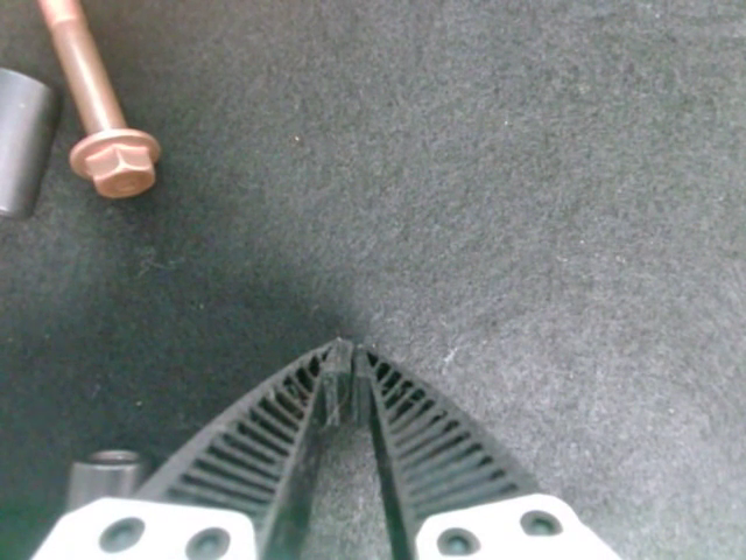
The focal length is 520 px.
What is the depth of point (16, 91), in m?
0.14
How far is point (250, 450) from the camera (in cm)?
9.5
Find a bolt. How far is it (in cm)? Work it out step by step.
Position in the image: (99, 111)
Edges: (90, 32), (123, 198)
Apparent span = √((123 − 90)² + (198 − 32)²) = 169 px
Actual span ≈ 4.6 cm
Depth = focal length × actual span / apparent span = 520 × 4.6 / 169 = 14.2 cm
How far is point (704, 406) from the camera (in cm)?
13.5
